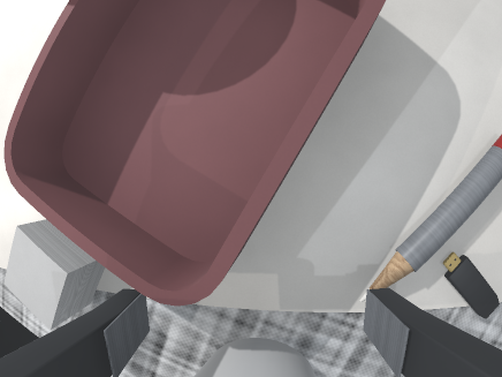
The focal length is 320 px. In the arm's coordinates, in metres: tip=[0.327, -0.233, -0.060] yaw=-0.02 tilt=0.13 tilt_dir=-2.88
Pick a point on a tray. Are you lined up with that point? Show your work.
Tray: at (189, 84)
Going straight down, the gripper lands at: (263, 289)
Gap right in the image ~ -0.035 m
Gap up in the image ~ 0.099 m
Image right, in the arm's axes = (cos(yaw), sin(yaw)) = (cos(-0.02), sin(-0.02)) = (1.000, -0.020)
Image up, in the arm's axes = (-sin(yaw), cos(yaw)) = (0.020, 1.000)
Move = gap right * image right + gap up * image up = -0.035 * (1.000, -0.020) + 0.099 * (0.020, 1.000) = (-0.033, 0.100) m
New position = tip + move = (0.327, -0.233) + (-0.033, 0.100) = (0.294, -0.133) m
Length of the move = sqrt((-0.033)**2 + 0.100**2) = 0.105 m
Lined up (within 0.02 m)? 0.105 >= 0.02, so no
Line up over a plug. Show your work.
Plug: at (471, 285)
Going straight down, the gripper lands at: (263, 289)
Gap right in the image ~ 0.108 m
Gap up in the image ~ 0.001 m
Image right, in the arm's axes = (cos(yaw), sin(yaw)) = (cos(-0.02), sin(-0.02)) = (1.000, -0.020)
Image up, in the arm's axes = (-sin(yaw), cos(yaw)) = (0.020, 1.000)
Move = gap right * image right + gap up * image up = 0.108 * (1.000, -0.020) + 0.001 * (0.020, 1.000) = (0.108, -0.001) m
New position = tip + move = (0.327, -0.233) + (0.108, -0.001) = (0.435, -0.234) m
Length of the move = sqrt(0.108**2 + (-0.001)**2) = 0.108 m
Lined up before moving (within 0.02 m)? 0.108 >= 0.02, so no
